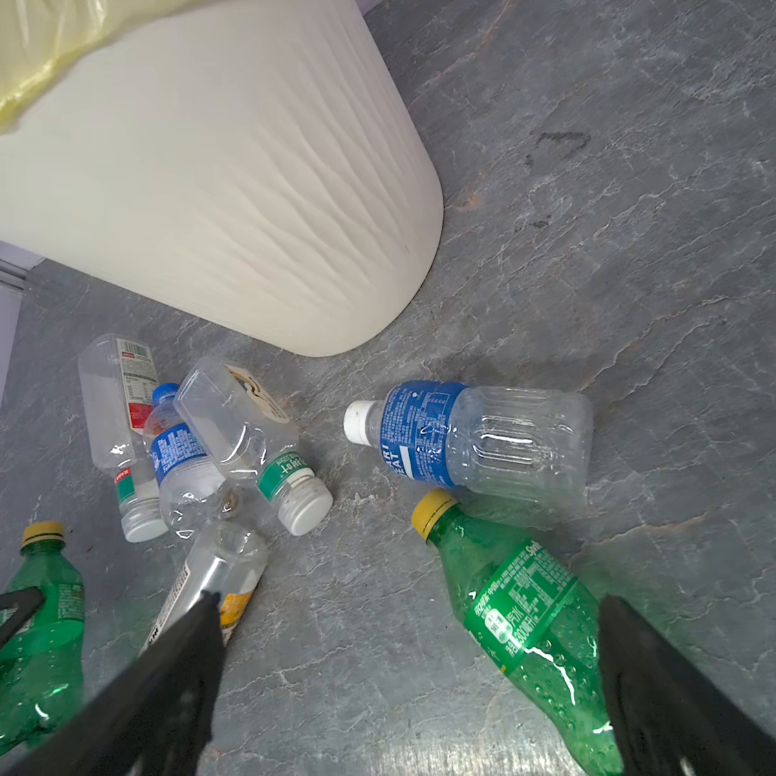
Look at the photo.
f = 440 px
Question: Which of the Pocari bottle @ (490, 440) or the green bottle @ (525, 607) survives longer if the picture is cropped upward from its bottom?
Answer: the Pocari bottle

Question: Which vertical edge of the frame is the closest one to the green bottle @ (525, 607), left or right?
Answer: right

